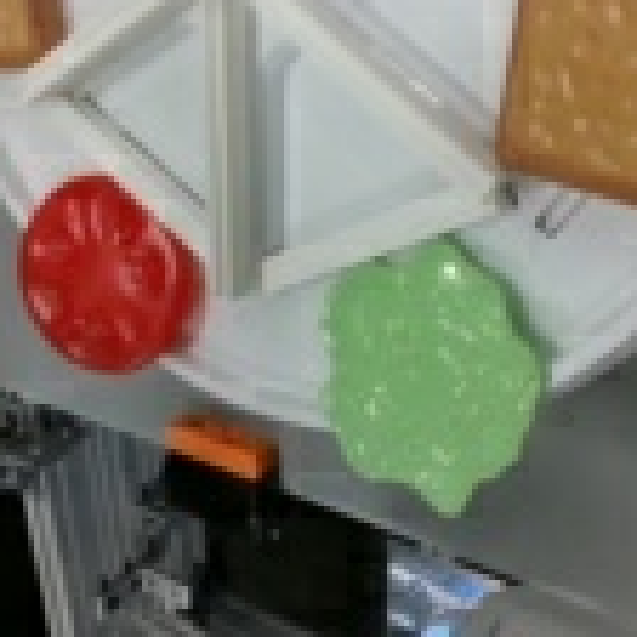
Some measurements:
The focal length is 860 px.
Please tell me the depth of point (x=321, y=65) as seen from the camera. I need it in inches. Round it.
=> It's 9 inches away.
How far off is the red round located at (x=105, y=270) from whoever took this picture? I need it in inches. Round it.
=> Around 11 inches.
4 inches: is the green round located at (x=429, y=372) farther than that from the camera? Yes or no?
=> Yes
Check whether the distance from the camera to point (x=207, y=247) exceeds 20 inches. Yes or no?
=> No
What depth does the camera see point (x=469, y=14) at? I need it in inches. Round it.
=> The camera is 8 inches from point (x=469, y=14).
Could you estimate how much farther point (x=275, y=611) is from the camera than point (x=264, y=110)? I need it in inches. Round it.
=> 21 inches.
